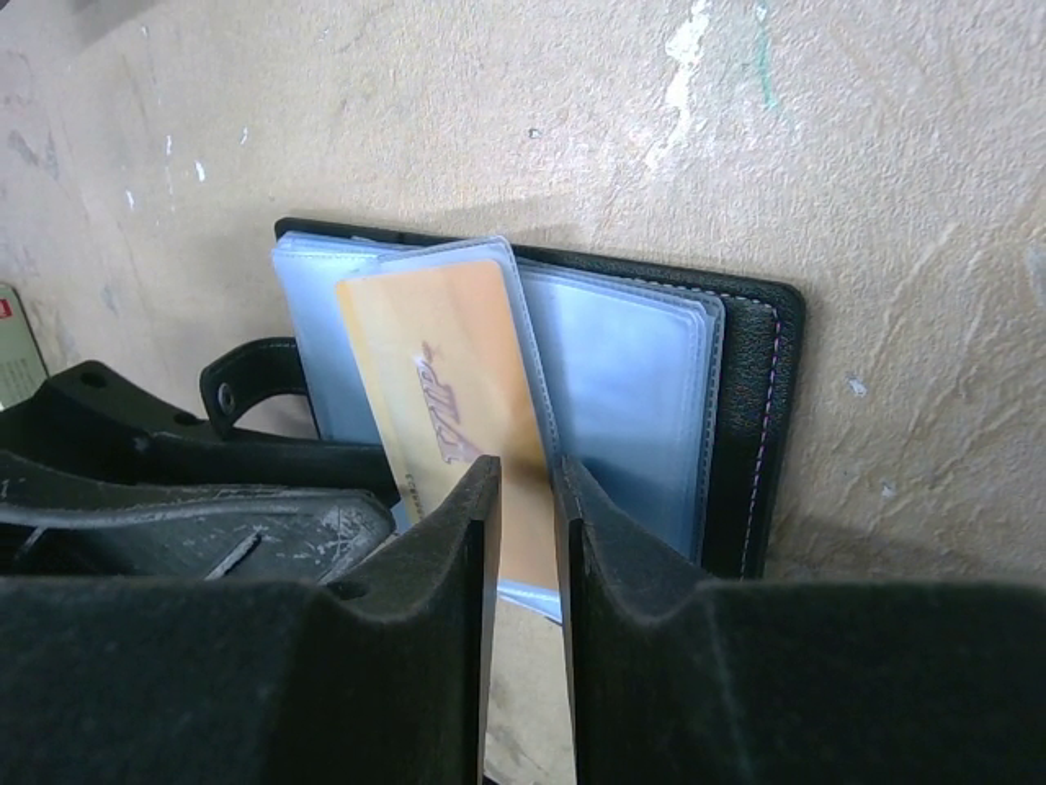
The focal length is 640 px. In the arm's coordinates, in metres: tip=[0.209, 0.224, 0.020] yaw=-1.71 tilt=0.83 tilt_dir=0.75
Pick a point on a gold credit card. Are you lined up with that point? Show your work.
Gold credit card: pixel (433, 342)
Going straight down, the gripper lands at: (535, 465)
Error right in the image ≈ -0.027 m
Error up in the image ≈ 0.026 m
Image right, in the arm's axes = (cos(yaw), sin(yaw)) = (cos(-1.71), sin(-1.71)) = (-0.139, -0.990)
Image up, in the arm's axes = (-sin(yaw), cos(yaw)) = (0.990, -0.139)
Move = error right × image right + error up × image up = -0.027 × (-0.139, -0.990) + 0.026 × (0.990, -0.139) = (0.029, 0.023) m
Goal = tip + move = (0.209, 0.224) + (0.029, 0.023) = (0.238, 0.247) m
Distance to move = √(0.029² + 0.023²) = 0.037 m
Lined up (within 0.02 m)? 0.037 ≥ 0.02, so no
